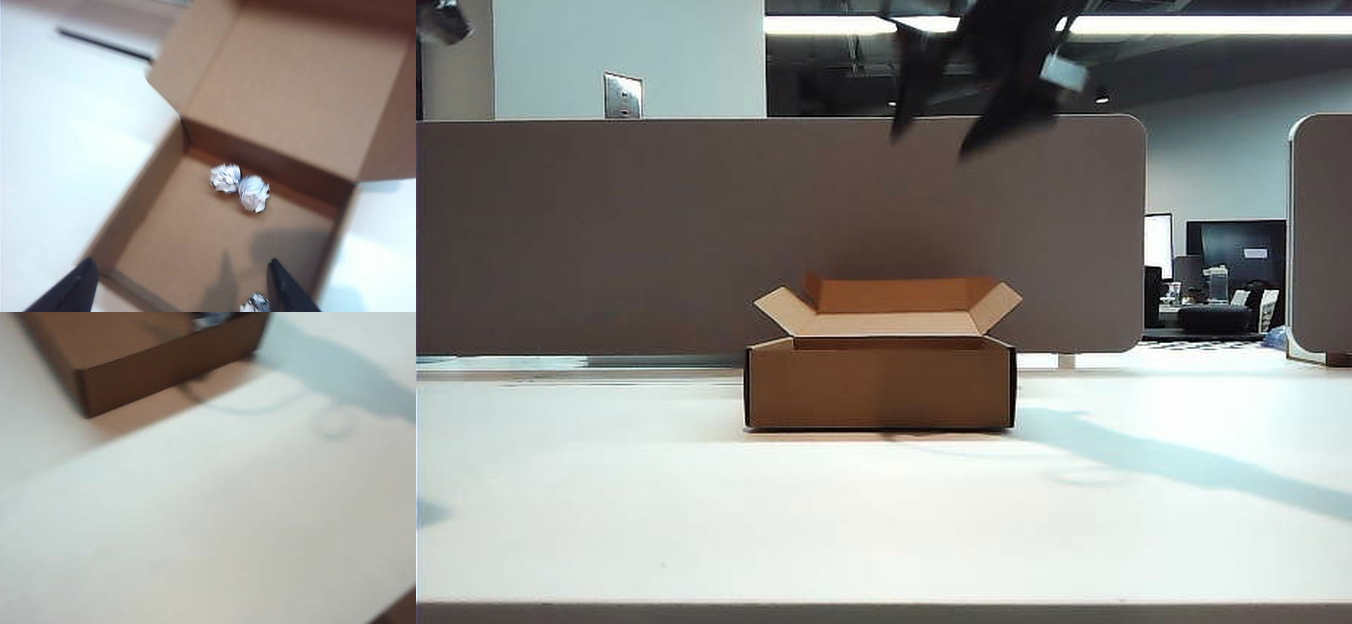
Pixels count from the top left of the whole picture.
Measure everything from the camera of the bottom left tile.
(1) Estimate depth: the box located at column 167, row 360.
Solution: 38.1 cm.
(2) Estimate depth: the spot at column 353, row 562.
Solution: 35.8 cm.
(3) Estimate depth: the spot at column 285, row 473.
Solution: 39.2 cm.
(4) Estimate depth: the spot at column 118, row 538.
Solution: 33.5 cm.
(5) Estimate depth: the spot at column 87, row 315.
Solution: 44.7 cm.
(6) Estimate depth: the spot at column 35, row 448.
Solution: 36.2 cm.
